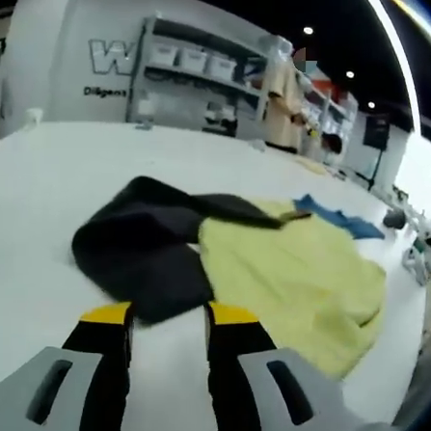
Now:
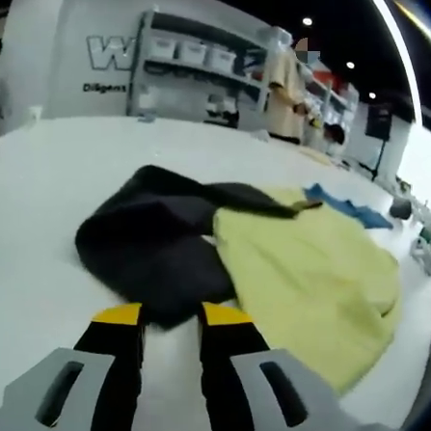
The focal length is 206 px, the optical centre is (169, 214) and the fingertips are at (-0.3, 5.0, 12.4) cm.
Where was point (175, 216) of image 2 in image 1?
[163, 226]
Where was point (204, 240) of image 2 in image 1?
[190, 248]
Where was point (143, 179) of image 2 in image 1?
[135, 190]
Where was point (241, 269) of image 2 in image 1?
[222, 277]
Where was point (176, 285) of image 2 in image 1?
[162, 290]
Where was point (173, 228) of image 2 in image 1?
[160, 236]
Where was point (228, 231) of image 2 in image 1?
[213, 241]
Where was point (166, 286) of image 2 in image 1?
[152, 290]
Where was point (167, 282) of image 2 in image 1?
[153, 286]
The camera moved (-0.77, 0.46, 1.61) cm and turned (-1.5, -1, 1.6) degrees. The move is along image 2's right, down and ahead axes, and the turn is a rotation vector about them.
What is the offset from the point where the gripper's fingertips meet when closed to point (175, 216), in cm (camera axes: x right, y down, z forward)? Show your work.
Same point in image 1: (163, 226)
Lens distortion: small
Corrected for the turn = (163, 226) rotated by (1.5, 1, -1.6) degrees = (167, 221)
Shift in x = 167 - 175 = -8 px, too small to triangulate
Depth by eye: about 18.0 cm
Right of the camera = (x - centre x) * depth / focal length = (175 - 169) * 18.0 / 206 = 0.5 cm
Down from the camera = (y - centre y) * depth / focal length = (216 - 214) * 18.0 / 206 = 0.2 cm
From the fingertips = (right, down, depth) - fingertips = (0.5, 0.2, 18.0) - (-0.3, 5.0, 12.4) = (0.8, -4.8, 5.6) cm
Between the fingers? no
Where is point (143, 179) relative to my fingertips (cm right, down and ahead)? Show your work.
Same point in image 1: (135, 190)
Lens distortion: small
Corrected for the turn = (135, 190) rotated by (1.5, 1, -1.6) degrees = (138, 186)
Shift in y = 186 - 179 = 7 px, too small to triangulate
Depth by eye: about 23.9 cm
Right of the camera = (x - centre x) * depth / focal length = (143 - 169) * 23.9 / 206 = -3.0 cm
Down from the camera = (y - centre y) * depth / focal length = (179 - 214) * 23.9 / 206 = -4.1 cm
From the fingertips = (right, down, depth) - fingertips = (-3.0, -4.1, 23.9) - (-0.3, 5.0, 12.4) = (-2.7, -9.1, 11.5) cm
Between the fingers? no
